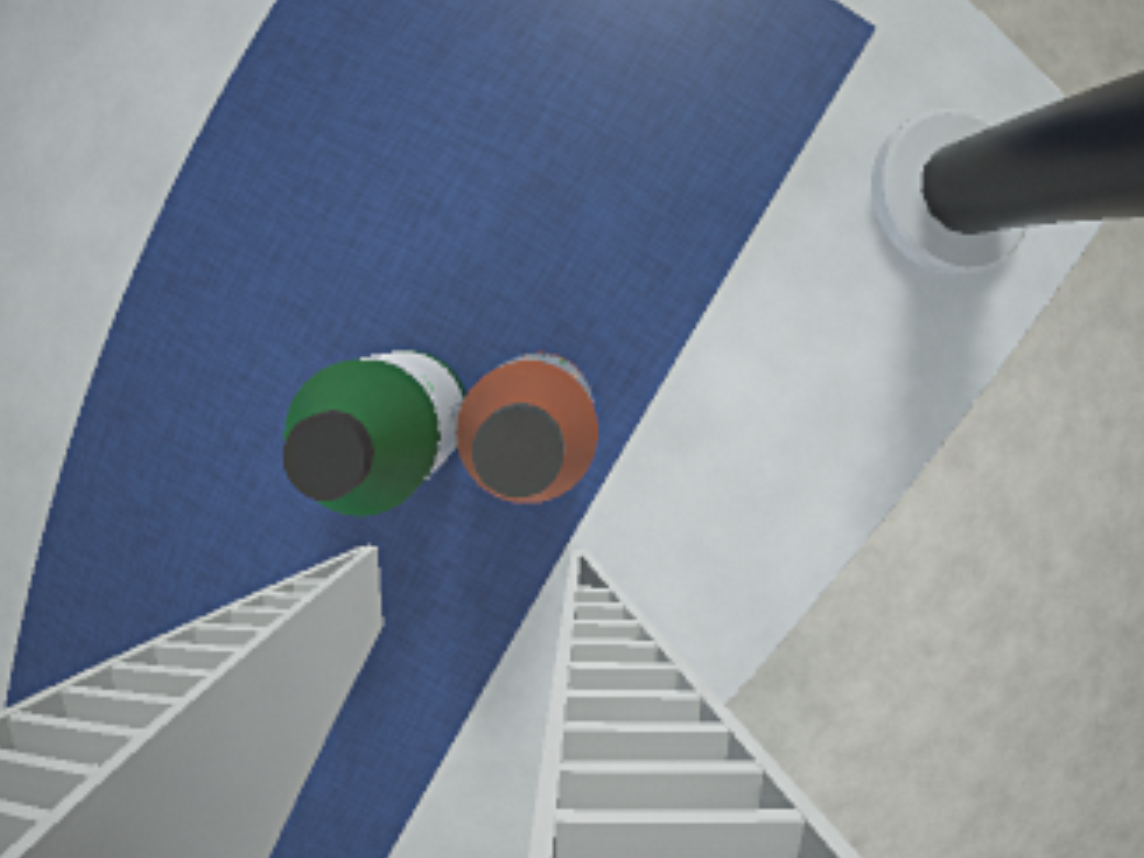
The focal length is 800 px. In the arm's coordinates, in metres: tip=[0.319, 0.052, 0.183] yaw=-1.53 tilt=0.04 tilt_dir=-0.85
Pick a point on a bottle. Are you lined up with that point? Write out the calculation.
Bottle: pixel (523, 432)
Spot straight below the gripper: (515, 479)
Offset right in the picture ≈ 0.003 m
Offset up in the picture ≈ 0.016 m
Picture right, in the arm's axes = (cos(yaw), sin(yaw)) = (cos(-1.53), sin(-1.53)) = (0.041, -0.999)
Picture up, in the arm's axes = (-sin(yaw), cos(yaw)) = (0.999, 0.041)
Move = offset right · picture right + offset up · picture up = 0.003 · (0.041, -0.999) + 0.016 · (0.999, 0.041) = (0.016, -0.002) m
Target = tip + move = (0.319, 0.052) + (0.016, -0.002) = (0.335, 0.050) m
Length of the move = √(0.016² + (-0.002)²) = 0.016 m
Lined up (within 0.02 m)? 0.016 < 0.02, so yes
